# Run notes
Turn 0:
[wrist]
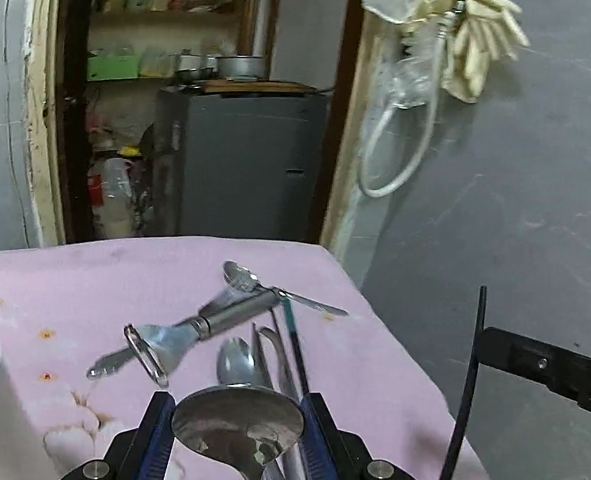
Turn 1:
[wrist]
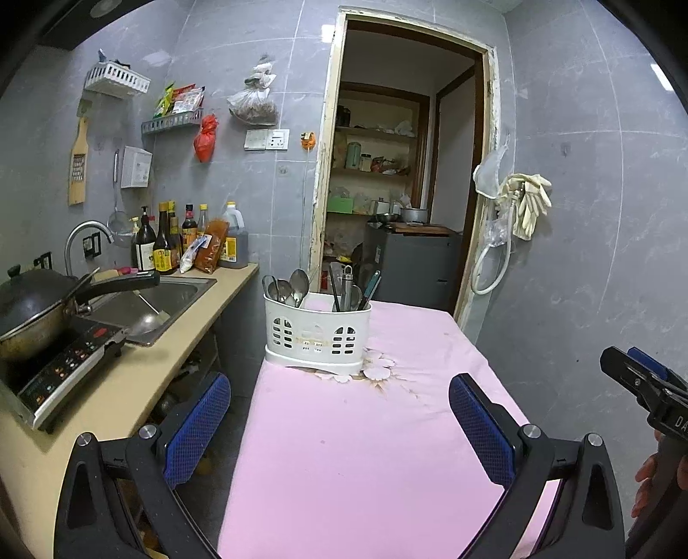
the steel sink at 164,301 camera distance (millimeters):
747
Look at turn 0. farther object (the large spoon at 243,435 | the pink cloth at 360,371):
pink cloth
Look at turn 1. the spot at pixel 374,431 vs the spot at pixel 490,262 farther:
spot at pixel 490,262
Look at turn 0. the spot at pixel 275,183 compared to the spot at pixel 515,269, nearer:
spot at pixel 515,269
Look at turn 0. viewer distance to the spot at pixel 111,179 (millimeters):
1405
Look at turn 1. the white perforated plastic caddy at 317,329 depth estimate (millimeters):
427
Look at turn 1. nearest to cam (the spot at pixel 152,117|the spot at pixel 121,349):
spot at pixel 121,349
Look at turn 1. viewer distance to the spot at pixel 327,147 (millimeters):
880
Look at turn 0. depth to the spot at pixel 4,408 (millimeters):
84
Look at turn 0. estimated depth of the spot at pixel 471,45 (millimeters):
562
